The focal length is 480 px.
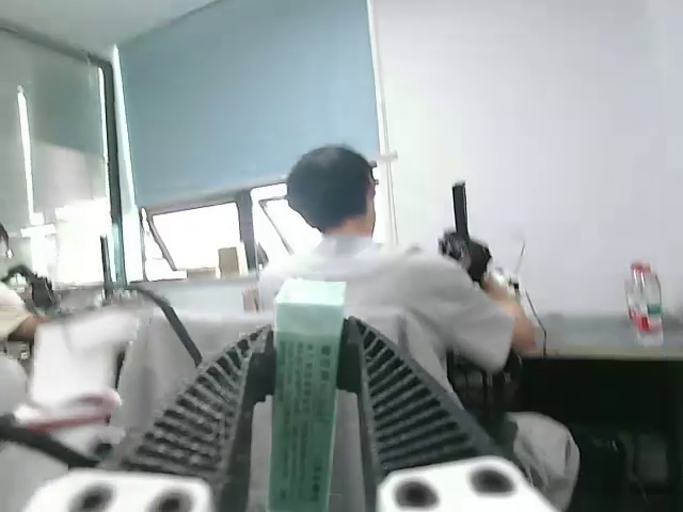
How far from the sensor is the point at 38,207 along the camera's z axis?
2.32 m

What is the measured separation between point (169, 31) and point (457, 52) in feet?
4.97

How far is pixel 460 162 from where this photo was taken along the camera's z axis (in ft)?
5.59

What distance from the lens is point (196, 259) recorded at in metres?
2.35

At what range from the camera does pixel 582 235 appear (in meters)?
1.52

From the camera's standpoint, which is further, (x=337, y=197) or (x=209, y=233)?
(x=209, y=233)

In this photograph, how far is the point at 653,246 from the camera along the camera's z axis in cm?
142.1

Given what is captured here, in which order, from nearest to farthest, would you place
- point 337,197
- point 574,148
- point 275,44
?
point 337,197 → point 574,148 → point 275,44

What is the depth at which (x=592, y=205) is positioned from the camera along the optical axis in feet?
4.94

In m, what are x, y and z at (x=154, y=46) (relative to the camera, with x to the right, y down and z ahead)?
(-0.926, -1.062, 2.492)

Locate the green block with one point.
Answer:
(304, 394)

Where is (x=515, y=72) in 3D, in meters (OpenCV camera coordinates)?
(0.599, -0.598, 1.601)

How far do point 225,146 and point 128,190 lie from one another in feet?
2.32

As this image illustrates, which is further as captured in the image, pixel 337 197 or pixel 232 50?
pixel 232 50

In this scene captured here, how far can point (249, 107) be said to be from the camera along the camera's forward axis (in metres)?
2.18

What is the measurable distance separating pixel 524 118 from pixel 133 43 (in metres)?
2.07

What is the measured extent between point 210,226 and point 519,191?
1391 mm

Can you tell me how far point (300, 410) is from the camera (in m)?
0.13
